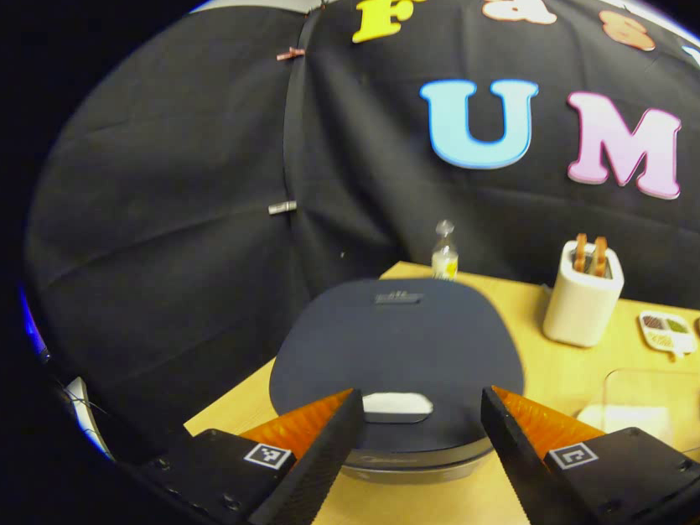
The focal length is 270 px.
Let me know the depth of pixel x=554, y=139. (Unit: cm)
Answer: Depth: 46 centimeters.
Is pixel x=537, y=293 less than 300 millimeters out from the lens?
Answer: No
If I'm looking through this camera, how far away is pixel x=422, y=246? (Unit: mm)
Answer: Approximately 783 millimeters.
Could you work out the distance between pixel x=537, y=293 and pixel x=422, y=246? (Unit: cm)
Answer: My estimate is 37 centimeters.
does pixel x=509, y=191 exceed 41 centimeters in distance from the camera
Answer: Yes
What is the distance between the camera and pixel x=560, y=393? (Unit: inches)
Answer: Looks like 11 inches.
